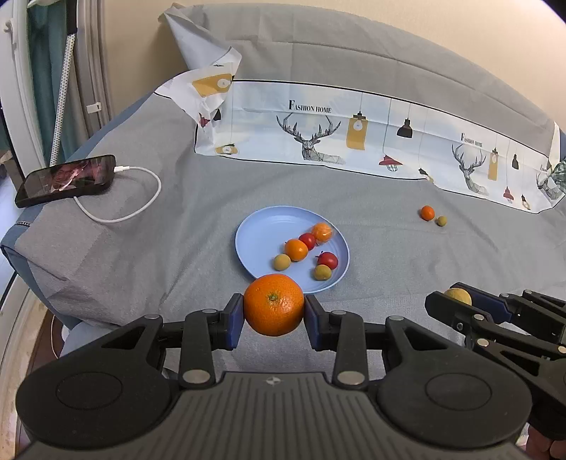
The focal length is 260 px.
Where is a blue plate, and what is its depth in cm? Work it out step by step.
Pixel: (262, 235)
Opposite edges: (237, 229), (348, 265)
Apparent size = √((348 - 237)² + (265 - 229)²) = 117 px
Actual size ≈ 19.9 cm
Depth = focal length × actual size / apparent size = 260 × 19.9 / 117 = 44.2 cm
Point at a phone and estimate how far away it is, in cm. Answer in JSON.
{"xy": [89, 176], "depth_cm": 27.8}
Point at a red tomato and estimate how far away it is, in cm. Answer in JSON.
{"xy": [327, 259], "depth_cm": 43.2}
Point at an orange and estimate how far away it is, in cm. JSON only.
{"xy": [274, 300], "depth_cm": 13.0}
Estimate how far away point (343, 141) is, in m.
0.759
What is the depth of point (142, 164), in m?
0.363
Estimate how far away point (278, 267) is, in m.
0.420
